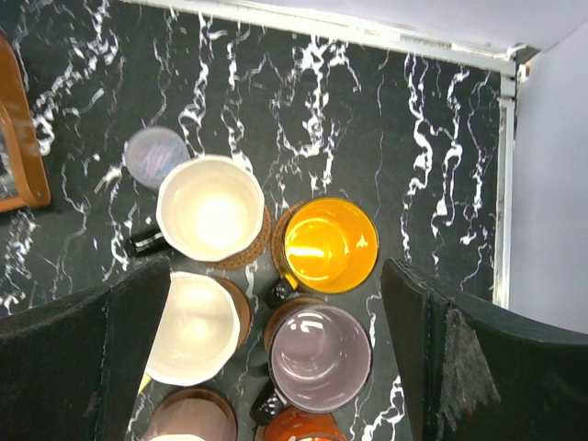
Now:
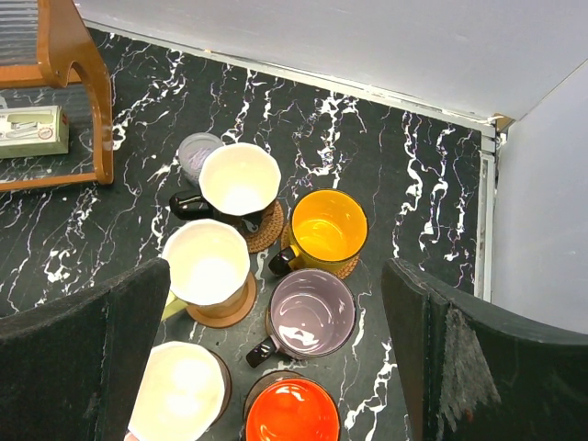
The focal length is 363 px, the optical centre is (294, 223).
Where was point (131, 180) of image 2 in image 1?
[74, 194]
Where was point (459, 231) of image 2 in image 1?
[477, 207]
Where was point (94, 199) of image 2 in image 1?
[32, 226]
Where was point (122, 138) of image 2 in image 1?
[50, 136]
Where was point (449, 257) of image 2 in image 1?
[466, 240]
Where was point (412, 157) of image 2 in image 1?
[419, 118]
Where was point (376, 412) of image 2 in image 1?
[394, 424]
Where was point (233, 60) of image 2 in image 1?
[178, 1]
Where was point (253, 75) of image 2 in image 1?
[207, 24]
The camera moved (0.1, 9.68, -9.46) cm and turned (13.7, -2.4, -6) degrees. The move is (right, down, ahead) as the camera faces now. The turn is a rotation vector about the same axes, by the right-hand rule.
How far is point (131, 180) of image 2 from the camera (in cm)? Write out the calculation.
In image 1: (74, 194)
Lens distortion: small
With the camera's turn undone = (74, 194) rotated by (-13.7, 2.4, 6) degrees = (93, 259)
Parallax in y = 259 - 180 = 79 px
Pixels from centre = 259 - 223 = 36 px
Depth = (focal length * move down - pixels from centre * move ahead) / parallax = (363 * 9.68 - 36 * (-9.46)) / 79 = (3513.84 - (-340.56)) / 79 = 3854.4 / 79 = 48.8 cm
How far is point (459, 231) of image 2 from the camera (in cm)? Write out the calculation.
In image 1: (477, 207)
Lens distortion: small
With the camera's turn undone = (477, 207) rotated by (-13.7, 2.4, 6) degrees = (497, 316)
Parallax in y = 316 - 231 = 85 px
Pixels from centre = 316 - 223 = 93 px
Depth = (focal length * move down - pixels from centre * move ahead) / parallax = (363 * 9.68 - 93 * (-9.46)) / 85 = (3513.84 - (-879.78)) / 85 = 4393.62 / 85 = 51.7 cm
